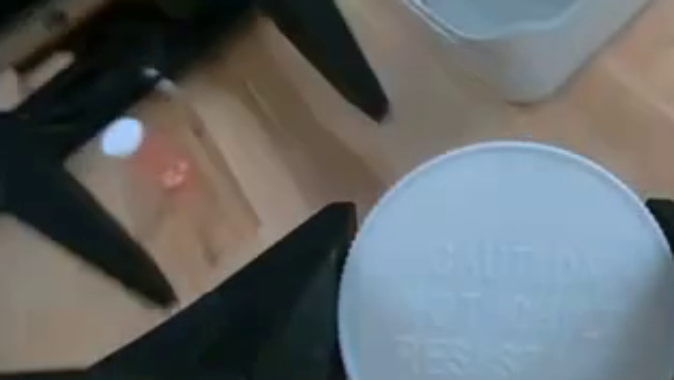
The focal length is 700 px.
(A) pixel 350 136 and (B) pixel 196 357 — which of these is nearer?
(B) pixel 196 357

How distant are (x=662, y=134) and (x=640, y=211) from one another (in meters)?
0.30

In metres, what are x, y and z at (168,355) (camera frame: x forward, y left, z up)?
(0.066, 0.014, -0.014)

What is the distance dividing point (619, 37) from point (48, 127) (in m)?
0.42

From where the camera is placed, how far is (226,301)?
0.08m

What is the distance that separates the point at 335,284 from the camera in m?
0.09

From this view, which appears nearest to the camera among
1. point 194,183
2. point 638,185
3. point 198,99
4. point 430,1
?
point 638,185

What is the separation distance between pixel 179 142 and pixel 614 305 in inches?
18.54

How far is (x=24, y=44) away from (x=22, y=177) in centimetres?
3.4

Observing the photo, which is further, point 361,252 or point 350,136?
point 350,136

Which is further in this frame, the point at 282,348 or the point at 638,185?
the point at 638,185

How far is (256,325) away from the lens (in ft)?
0.23

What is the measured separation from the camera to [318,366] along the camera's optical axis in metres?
0.09

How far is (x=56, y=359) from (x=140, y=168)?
5.40 inches

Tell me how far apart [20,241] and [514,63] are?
0.40m

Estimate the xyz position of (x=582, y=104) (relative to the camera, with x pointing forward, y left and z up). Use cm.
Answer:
(38.6, -14.3, 4.9)

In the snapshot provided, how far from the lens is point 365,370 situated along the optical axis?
3.60 inches

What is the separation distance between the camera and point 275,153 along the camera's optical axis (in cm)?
48.2

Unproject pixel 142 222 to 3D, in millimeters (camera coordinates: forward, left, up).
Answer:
(512, 132, -20)

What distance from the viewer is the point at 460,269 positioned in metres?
0.09

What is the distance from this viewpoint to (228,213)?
1.570ft

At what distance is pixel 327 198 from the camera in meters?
0.45

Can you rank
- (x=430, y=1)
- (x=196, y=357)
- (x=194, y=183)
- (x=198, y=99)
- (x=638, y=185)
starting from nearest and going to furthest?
(x=196, y=357)
(x=638, y=185)
(x=430, y=1)
(x=194, y=183)
(x=198, y=99)
